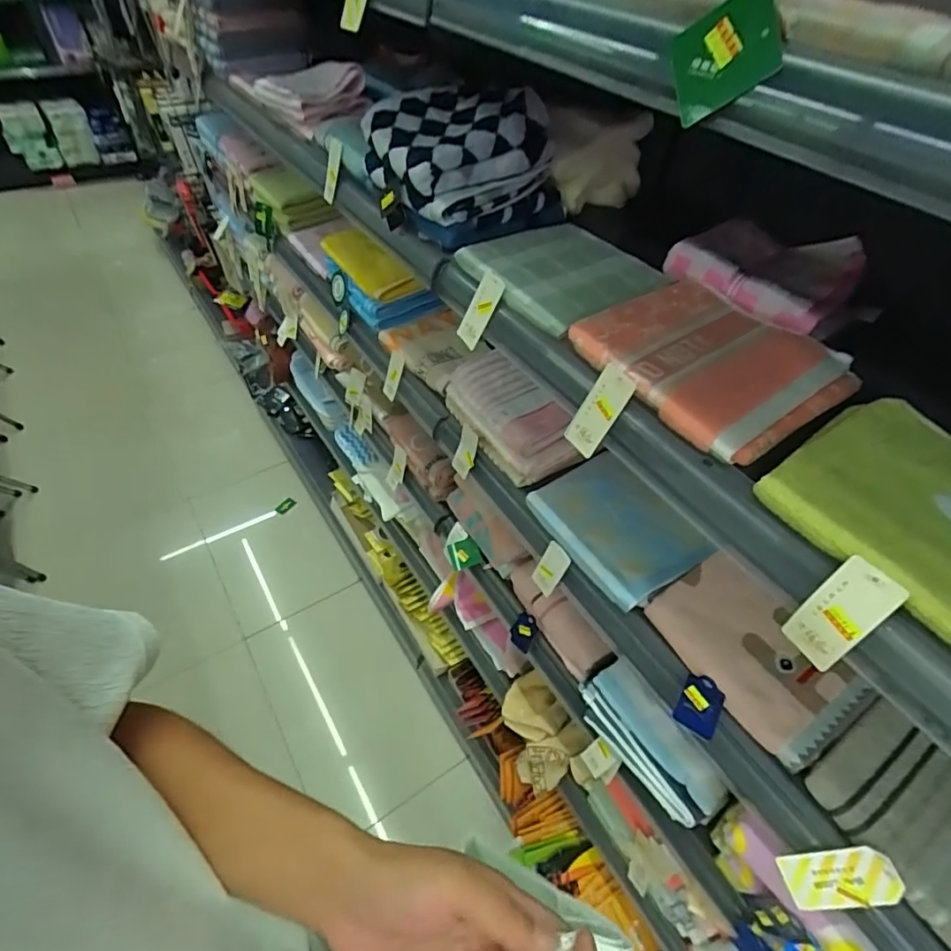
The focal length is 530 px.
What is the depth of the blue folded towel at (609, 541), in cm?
65.2
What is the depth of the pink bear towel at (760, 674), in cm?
54.7
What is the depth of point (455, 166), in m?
0.566
